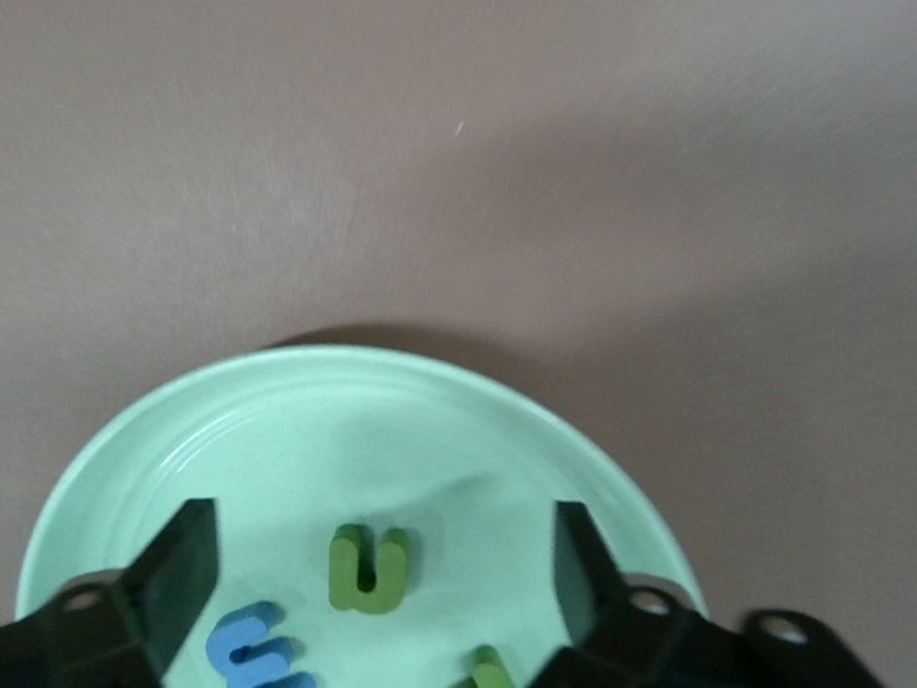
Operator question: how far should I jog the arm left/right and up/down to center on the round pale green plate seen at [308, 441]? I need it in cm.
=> 2.5cm to the left; 1.8cm up
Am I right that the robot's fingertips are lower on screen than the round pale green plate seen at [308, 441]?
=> yes
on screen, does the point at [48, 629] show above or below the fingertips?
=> below
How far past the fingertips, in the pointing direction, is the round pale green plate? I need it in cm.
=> 2.9cm
